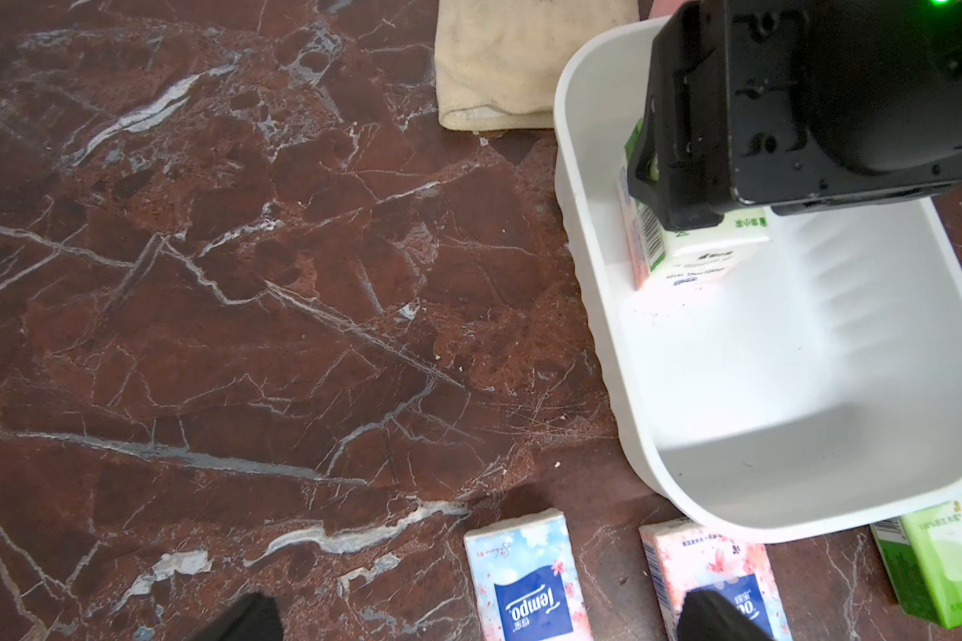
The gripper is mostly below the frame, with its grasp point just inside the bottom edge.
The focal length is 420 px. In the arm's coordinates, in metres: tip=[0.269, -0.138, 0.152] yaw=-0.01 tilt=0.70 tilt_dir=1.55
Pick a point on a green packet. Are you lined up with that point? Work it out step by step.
Green packet: at (955, 558)
Where the gripper would land if it went straight down: (476, 542)
Offset right in the picture ≈ 0.231 m
Offset up in the picture ≈ -0.008 m
Picture right, in the arm's axes = (cos(yaw), sin(yaw)) = (cos(-0.01), sin(-0.01)) = (1.000, -0.010)
Picture up, in the arm's axes = (-sin(yaw), cos(yaw)) = (0.010, 1.000)
Move = offset right × picture right + offset up × picture up = 0.231 × (1.000, -0.010) + (-0.008) × (0.010, 1.000) = (0.231, -0.010) m
Goal = tip + move = (0.269, -0.138) + (0.231, -0.010) = (0.500, -0.148) m
Length of the move = √(0.231² + (-0.010)²) = 0.231 m
Lined up (within 0.02 m)? 0.231 ≥ 0.02, so no
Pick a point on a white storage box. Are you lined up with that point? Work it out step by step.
White storage box: at (809, 396)
Where the gripper would land if it went straight down: (476, 542)
Offset right in the picture ≈ 0.194 m
Offset up in the picture ≈ 0.072 m
Picture right, in the arm's axes = (cos(yaw), sin(yaw)) = (cos(-0.01), sin(-0.01)) = (1.000, -0.010)
Picture up, in the arm's axes = (-sin(yaw), cos(yaw)) = (0.010, 1.000)
Move = offset right × picture right + offset up × picture up = 0.194 × (1.000, -0.010) + 0.072 × (0.010, 1.000) = (0.195, 0.070) m
Goal = tip + move = (0.269, -0.138) + (0.195, 0.070) = (0.464, -0.068) m
Length of the move = √(0.195² + 0.070²) = 0.207 m
Lined up (within 0.02 m)? 0.207 ≥ 0.02, so no
